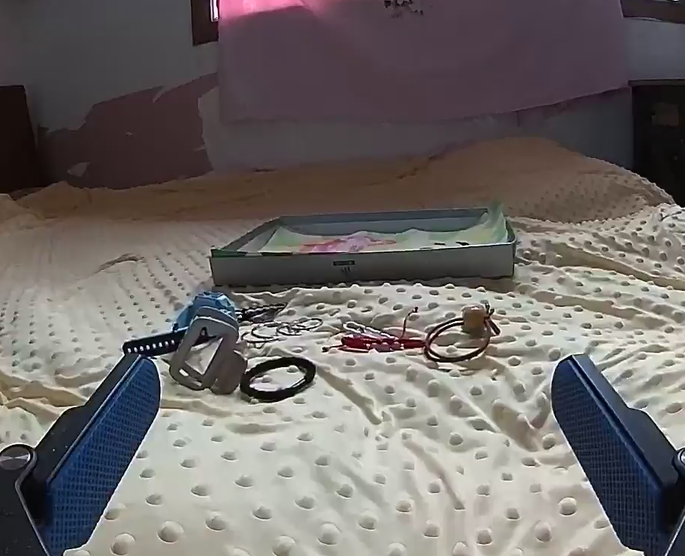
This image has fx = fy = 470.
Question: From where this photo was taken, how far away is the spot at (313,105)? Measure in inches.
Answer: 55.6 in

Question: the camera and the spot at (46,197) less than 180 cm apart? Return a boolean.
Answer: true

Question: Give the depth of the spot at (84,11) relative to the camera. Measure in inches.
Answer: 56.5 in

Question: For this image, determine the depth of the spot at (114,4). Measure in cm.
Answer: 140.9 cm

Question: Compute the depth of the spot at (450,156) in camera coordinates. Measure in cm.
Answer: 125.6 cm

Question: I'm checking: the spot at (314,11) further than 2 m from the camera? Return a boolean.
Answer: false

